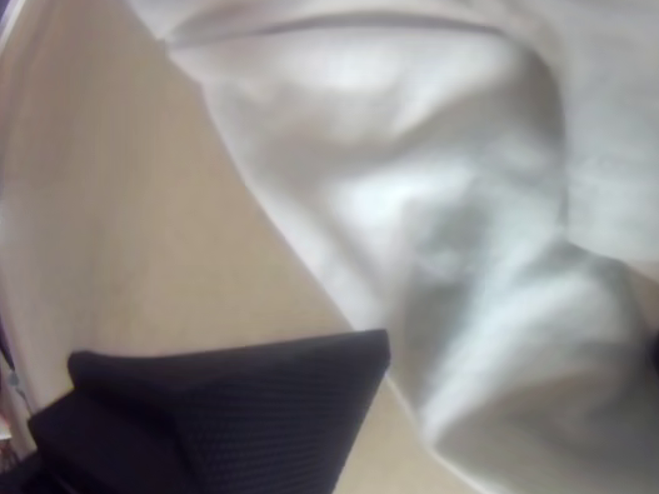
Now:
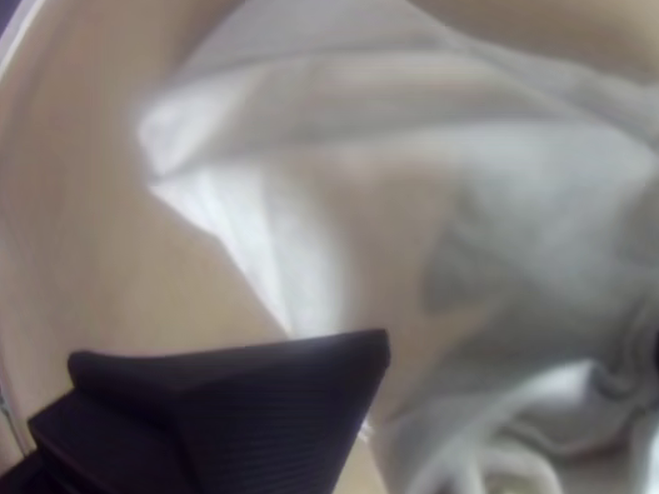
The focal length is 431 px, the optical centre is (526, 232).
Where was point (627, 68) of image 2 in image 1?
out of view
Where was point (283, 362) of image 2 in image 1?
on the gripper
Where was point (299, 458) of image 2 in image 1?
on the gripper
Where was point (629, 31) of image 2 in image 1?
out of view
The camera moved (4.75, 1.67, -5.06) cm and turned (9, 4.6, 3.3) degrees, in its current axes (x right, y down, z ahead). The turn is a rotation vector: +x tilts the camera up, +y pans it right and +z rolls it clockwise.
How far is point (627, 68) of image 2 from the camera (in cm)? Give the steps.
Same point in image 1: out of view, so can't triangulate
Depth ~ 19.7 cm
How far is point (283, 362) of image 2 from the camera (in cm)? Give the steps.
Same point in image 1: it moves with the camera, so can't triangulate
Depth ~ 6.2 cm
